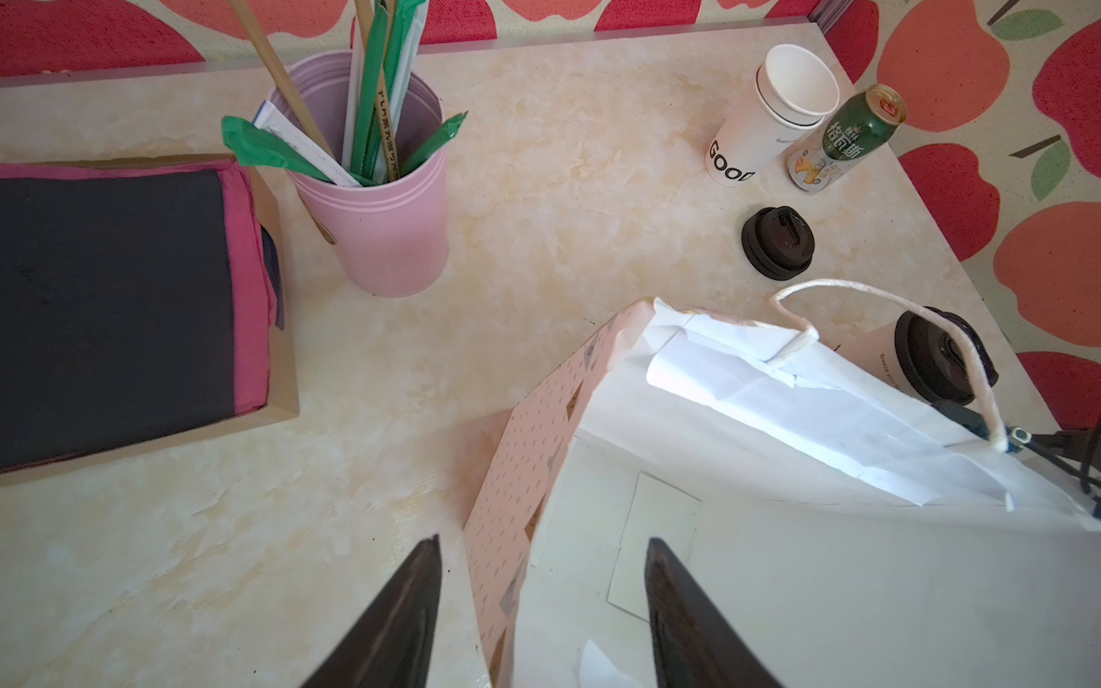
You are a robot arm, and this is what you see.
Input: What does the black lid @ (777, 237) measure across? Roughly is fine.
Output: about 87 millimetres
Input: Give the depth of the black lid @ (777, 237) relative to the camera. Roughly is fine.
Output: about 466 millimetres
